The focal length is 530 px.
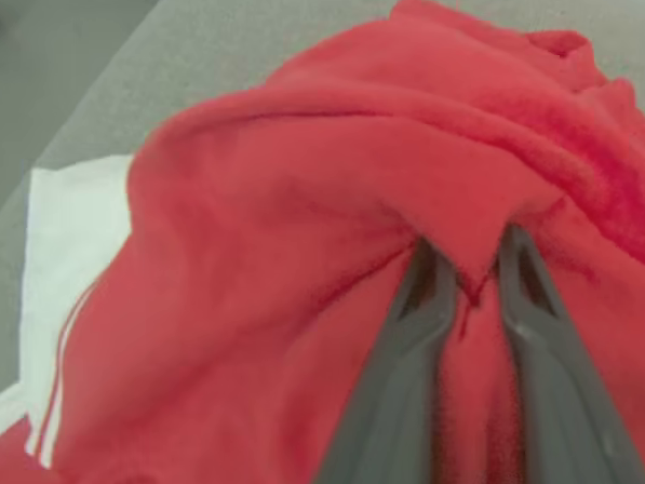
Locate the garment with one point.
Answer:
[371,170]

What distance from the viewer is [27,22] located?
0.798 meters

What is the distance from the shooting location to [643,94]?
237 millimetres

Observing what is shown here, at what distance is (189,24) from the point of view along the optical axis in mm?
291

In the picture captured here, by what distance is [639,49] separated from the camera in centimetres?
25.0

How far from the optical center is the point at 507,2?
27.1cm
